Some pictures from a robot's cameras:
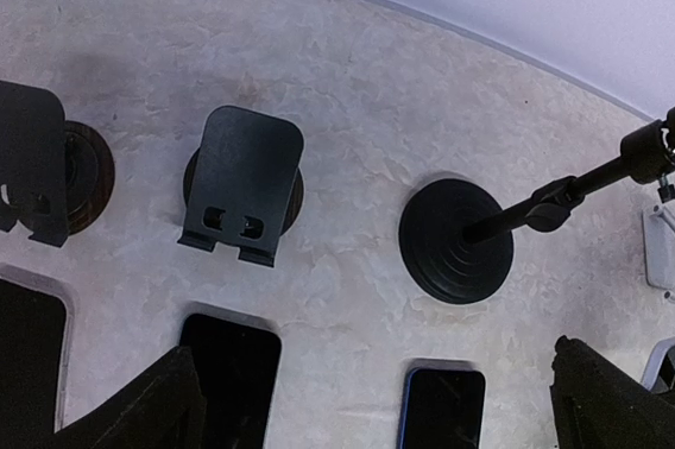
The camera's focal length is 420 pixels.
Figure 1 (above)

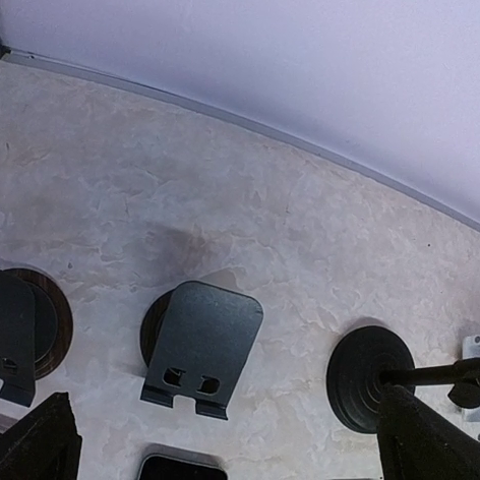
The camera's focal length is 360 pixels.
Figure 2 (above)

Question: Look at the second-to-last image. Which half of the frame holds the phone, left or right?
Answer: right

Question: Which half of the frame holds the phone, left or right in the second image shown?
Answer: left

